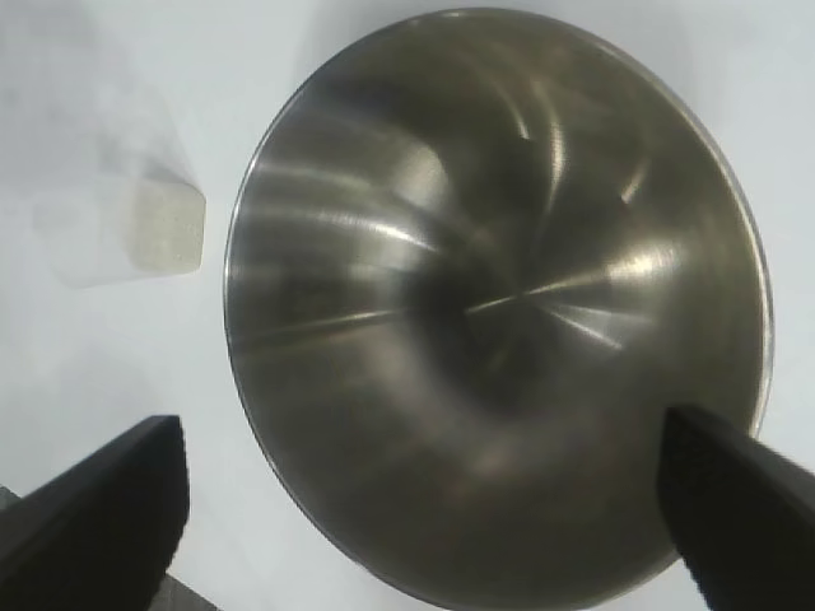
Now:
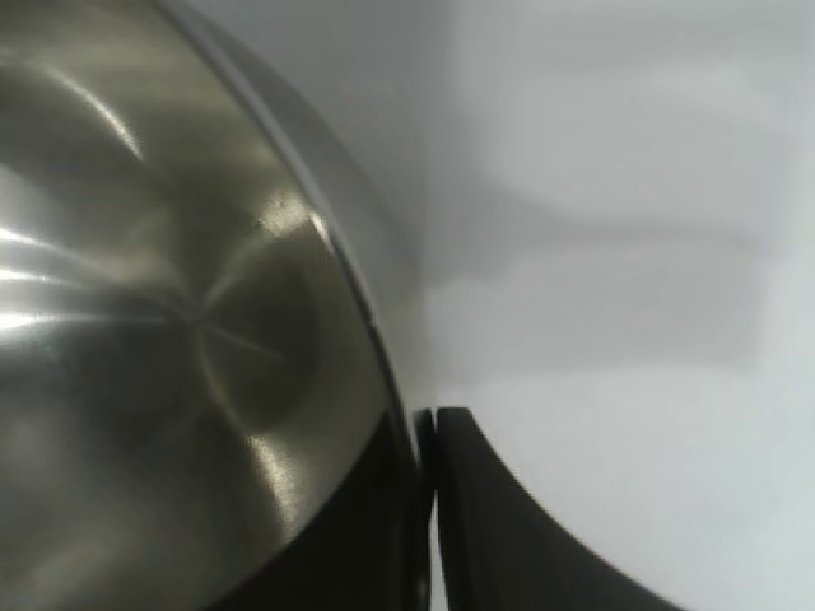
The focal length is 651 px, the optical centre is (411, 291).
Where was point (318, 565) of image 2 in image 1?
on the gripper
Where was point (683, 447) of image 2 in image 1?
[781, 368]
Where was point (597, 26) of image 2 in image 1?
[735, 103]
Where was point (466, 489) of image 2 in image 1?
on the gripper
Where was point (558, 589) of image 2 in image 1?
on the gripper
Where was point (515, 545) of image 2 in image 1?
on the gripper
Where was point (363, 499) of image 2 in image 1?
on the gripper
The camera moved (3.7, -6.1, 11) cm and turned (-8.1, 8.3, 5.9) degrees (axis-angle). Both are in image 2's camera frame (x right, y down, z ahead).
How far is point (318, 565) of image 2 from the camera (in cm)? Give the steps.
Same point in image 1: it moves with the camera, so can't triangulate
Estimated depth ≈ 7.2 cm
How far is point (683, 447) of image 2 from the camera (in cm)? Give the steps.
Same point in image 1: (781, 368)
Lens distortion: small
With the camera's turn undone = (781, 368) rotated by (8.1, -8.3, -5.9) degrees = (665, 242)
Shift in y = 242 - 447 = -205 px
Pixels from centre = 242 - 291 = -49 px
Depth = (focal length · move down - pixels from centre · move ahead) / shift = (651 · (-6.1) - (-49) · 11) / (-205) = (-3971.1 - (-539)) / (-205) = -3432.1 / (-205) = 16.7 cm
